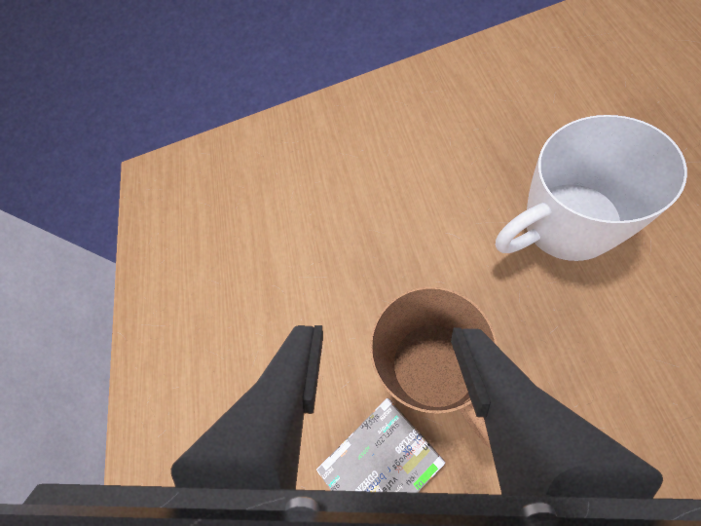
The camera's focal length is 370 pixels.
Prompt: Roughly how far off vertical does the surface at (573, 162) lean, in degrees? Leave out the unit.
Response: 6

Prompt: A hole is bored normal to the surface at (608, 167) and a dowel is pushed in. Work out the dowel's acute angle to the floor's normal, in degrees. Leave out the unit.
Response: 84

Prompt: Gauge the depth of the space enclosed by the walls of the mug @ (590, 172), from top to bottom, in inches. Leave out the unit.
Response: 2.9

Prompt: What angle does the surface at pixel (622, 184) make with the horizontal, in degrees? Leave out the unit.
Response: 83

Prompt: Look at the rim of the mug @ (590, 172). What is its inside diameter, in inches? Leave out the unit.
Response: 3.2

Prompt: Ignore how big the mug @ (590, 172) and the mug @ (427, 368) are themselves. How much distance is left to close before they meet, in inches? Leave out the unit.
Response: 2.4

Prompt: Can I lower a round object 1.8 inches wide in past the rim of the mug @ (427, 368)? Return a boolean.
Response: true

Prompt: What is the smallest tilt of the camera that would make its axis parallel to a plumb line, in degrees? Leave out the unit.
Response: 26

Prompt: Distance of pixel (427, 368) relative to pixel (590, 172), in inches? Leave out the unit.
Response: 8.2

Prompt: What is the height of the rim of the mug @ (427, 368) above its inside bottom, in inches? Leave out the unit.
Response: 3.4

